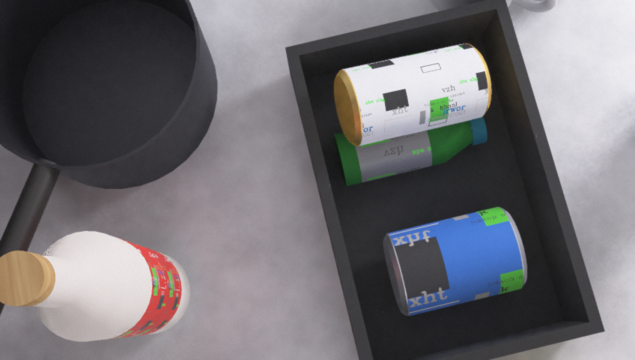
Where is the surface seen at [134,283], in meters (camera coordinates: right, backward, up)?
(-0.126, -0.519, -0.071)

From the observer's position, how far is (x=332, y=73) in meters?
0.738

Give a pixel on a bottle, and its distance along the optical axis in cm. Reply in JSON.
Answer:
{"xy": [96, 287], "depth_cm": 48.4}

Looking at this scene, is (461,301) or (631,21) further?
(631,21)

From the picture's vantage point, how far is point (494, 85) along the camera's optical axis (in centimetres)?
73.2

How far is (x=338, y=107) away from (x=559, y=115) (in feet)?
0.740

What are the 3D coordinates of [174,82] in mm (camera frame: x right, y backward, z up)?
(-139, -738, 95)

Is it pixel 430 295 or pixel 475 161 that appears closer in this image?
pixel 430 295

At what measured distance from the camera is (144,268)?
54.8 centimetres

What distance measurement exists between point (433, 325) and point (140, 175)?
11.83 inches

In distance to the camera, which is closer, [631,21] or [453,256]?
[453,256]

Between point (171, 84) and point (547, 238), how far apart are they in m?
0.383

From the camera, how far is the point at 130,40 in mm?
747

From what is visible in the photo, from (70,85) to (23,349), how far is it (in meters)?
0.253

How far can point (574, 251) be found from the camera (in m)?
0.631

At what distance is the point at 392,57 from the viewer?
734 mm

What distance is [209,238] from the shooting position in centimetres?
71.5

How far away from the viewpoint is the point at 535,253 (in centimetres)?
70.3
